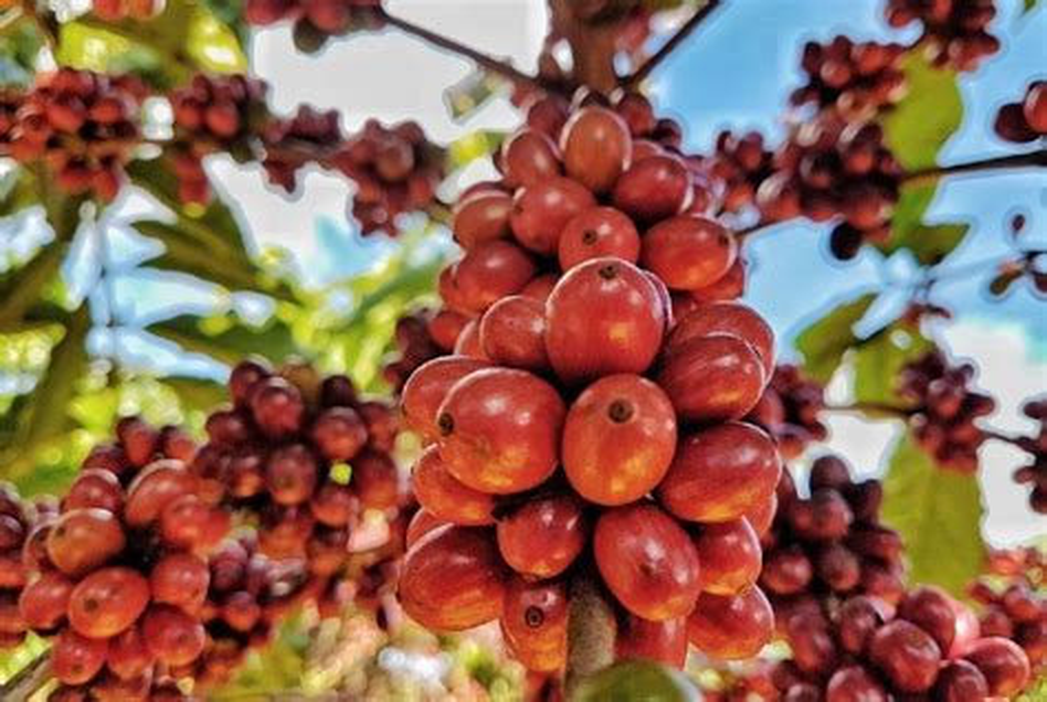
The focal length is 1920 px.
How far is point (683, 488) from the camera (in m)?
0.25
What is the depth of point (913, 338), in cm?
48.0
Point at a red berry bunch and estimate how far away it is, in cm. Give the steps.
Pixel: (590, 407)
Opposite edges: (582, 107), (621, 654)
Apparent size = sqrt((621 - 582)**2 + (654 - 107)**2) = 548 px
Actual size ~ 7.4 cm
Distance from the camera = focal length * actual size / apparent size = 1920 * 7.4 / 548 = 25.9 cm
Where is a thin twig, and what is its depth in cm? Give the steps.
Pixel: (464, 51)
Opposite edges: (383, 14), (551, 89)
Apparent size = sqrt((551 - 383)**2 + (89 - 14)**2) = 184 px
Actual size ~ 3.8 cm
Distance from the camera = focal length * actual size / apparent size = 1920 * 3.8 / 184 = 39.7 cm
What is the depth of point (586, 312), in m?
0.26
